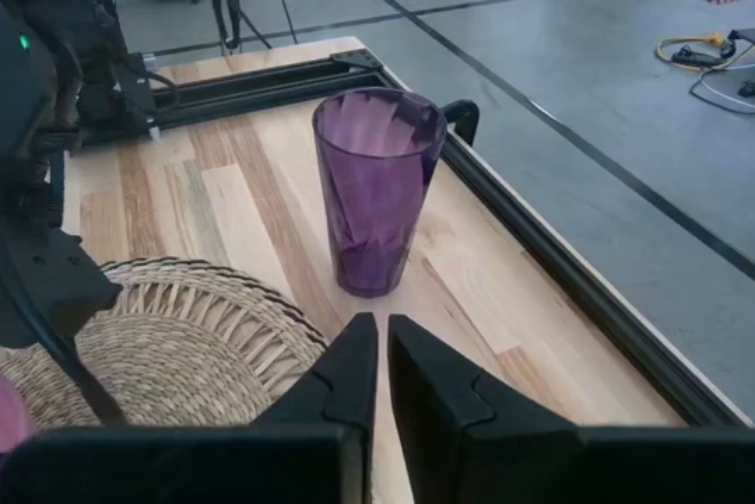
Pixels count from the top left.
### Hey, which is nearer the camera, the black frame rail or the cup at (380,126)?
The cup.

### Planning a pinch grasp: is the cup at (380,126) narrower than the 30 mm finger gap? Write 1 for yes and 0 for no.
0

### How long would the cup at (380,126) be if I held it up to a ruler, in mm? Roughly is fine.
Around 149 mm.

